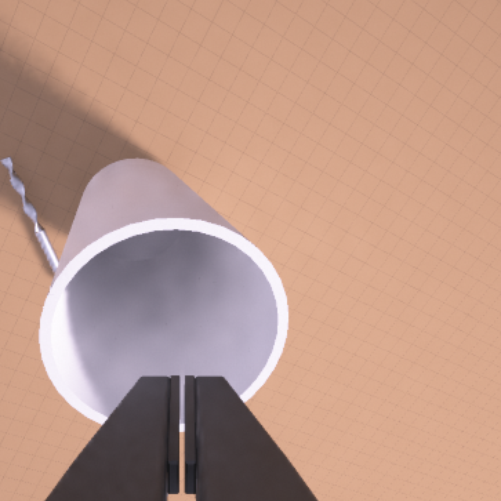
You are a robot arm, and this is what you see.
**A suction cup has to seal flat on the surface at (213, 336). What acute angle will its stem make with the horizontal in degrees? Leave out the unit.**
6

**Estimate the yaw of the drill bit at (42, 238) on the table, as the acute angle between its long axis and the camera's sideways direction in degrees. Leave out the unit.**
76

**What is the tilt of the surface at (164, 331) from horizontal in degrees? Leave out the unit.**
84

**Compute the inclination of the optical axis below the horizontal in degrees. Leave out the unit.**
62

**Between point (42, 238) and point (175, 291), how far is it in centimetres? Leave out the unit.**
6.3

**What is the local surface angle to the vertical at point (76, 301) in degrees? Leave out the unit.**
6

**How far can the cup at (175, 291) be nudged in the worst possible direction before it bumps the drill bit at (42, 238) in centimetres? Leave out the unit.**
1.4

